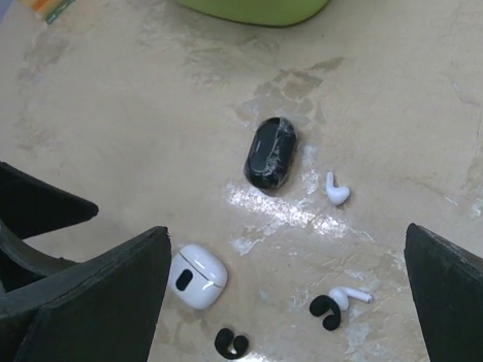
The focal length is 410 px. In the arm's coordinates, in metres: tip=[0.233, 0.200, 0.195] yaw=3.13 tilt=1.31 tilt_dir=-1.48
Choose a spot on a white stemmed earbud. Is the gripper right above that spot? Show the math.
White stemmed earbud: pixel (337, 194)
Where the gripper would land: (373, 299)
Error right in the picture ~ -0.020 m
Error up in the picture ~ 0.083 m
Picture right, in the arm's axes = (cos(yaw), sin(yaw)) = (cos(3.13), sin(3.13)) = (-1.000, 0.012)
Picture up, in the arm's axes = (-sin(yaw), cos(yaw)) = (-0.012, -1.000)
Move = error right * picture right + error up * picture up = -0.020 * (-1.000, 0.012) + 0.083 * (-0.012, -1.000) = (0.019, -0.083) m
New position = tip + move = (0.233, 0.200) + (0.019, -0.083) = (0.252, 0.117) m
Distance to move = sqrt(0.019**2 + (-0.083)**2) = 0.085 m
Lined up (within 0.02 m)? 0.085 >= 0.02, so no
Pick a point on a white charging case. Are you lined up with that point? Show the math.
White charging case: pixel (197, 276)
Where the gripper would land: (373, 299)
Error right in the picture ~ -0.138 m
Error up in the picture ~ 0.022 m
Picture right, in the arm's axes = (cos(yaw), sin(yaw)) = (cos(3.13), sin(3.13)) = (-1.000, 0.012)
Picture up, in the arm's axes = (-sin(yaw), cos(yaw)) = (-0.012, -1.000)
Move = error right * picture right + error up * picture up = -0.138 * (-1.000, 0.012) + 0.022 * (-0.012, -1.000) = (0.138, -0.024) m
New position = tip + move = (0.233, 0.200) + (0.138, -0.024) = (0.371, 0.176) m
Distance to move = sqrt(0.138**2 + (-0.024)**2) = 0.140 m
Lined up (within 0.02 m)? 0.140 >= 0.02, so no
